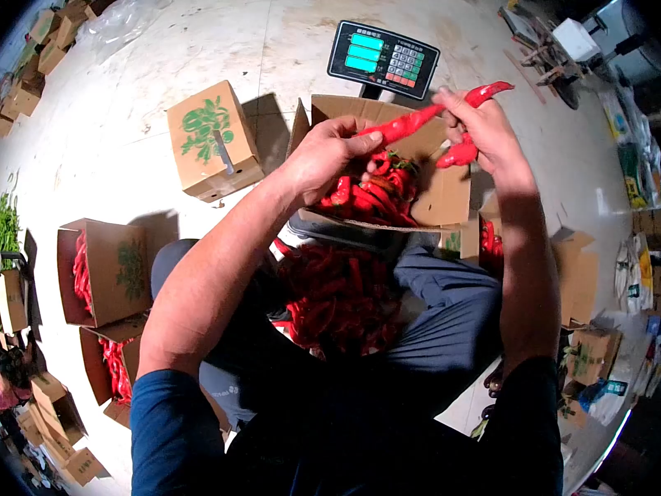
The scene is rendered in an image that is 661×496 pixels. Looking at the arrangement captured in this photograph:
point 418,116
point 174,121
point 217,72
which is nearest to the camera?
point 418,116

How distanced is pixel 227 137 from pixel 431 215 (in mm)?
536

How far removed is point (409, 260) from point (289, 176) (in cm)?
46.9

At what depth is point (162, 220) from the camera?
0.722 meters

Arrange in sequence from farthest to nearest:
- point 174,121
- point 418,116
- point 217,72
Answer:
point 217,72 > point 174,121 > point 418,116

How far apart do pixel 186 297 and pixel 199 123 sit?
0.570 m

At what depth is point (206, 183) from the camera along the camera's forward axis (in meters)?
0.596

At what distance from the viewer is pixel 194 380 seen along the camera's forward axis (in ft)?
0.742

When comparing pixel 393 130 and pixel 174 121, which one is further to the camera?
pixel 174 121

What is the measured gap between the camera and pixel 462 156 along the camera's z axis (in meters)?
0.256

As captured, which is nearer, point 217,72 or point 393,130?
point 393,130

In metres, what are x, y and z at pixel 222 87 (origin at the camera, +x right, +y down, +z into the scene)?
(-0.307, -0.459, 0.567)

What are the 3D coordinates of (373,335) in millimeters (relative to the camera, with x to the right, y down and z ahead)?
(126, 255, 701)

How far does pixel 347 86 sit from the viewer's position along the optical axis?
752mm

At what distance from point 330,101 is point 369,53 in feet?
0.653

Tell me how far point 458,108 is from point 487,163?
0.249ft

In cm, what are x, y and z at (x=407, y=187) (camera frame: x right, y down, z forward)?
(18.6, -14.7, 58.4)

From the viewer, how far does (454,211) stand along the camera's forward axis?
43.8 cm

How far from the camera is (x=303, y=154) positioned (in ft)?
0.826

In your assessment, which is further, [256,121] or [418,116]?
[256,121]

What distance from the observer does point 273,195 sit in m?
0.253

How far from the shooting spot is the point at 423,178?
55.4cm

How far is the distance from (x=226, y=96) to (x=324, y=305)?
0.644m
